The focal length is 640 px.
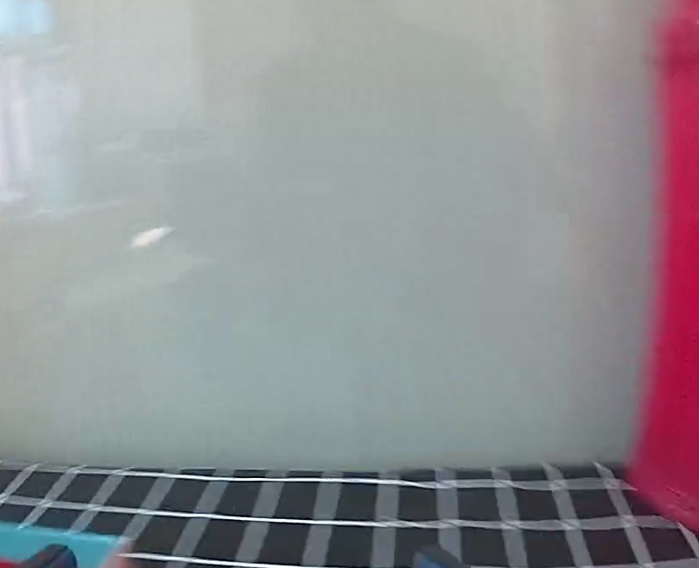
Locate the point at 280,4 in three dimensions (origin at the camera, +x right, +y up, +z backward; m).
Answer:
(-0.040, 0.191, -0.414)

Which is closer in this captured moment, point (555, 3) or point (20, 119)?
point (555, 3)

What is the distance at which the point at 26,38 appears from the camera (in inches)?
16.71

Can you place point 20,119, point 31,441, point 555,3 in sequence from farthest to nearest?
point 31,441 > point 20,119 > point 555,3

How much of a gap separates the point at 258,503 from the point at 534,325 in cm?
22.5

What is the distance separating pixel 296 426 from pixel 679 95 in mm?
347

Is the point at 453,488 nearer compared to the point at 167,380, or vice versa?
the point at 453,488

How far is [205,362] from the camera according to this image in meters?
0.466

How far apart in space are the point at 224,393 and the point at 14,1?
0.347 meters

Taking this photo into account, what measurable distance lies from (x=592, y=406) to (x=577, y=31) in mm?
264

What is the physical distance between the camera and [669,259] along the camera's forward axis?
366mm

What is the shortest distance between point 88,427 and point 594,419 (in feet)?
1.291

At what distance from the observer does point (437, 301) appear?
0.446 m

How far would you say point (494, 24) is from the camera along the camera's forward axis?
1.336ft

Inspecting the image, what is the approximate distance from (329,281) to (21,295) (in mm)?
242

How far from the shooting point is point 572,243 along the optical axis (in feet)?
1.417

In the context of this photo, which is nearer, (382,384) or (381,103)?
(381,103)

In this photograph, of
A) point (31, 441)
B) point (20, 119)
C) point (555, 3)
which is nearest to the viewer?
point (555, 3)

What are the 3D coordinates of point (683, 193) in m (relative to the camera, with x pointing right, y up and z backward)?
(0.197, 0.060, -0.346)

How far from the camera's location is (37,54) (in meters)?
0.427

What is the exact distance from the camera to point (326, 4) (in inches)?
16.21

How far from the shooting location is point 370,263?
44.5 cm

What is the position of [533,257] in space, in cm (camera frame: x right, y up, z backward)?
(12.6, 2.1, -43.6)
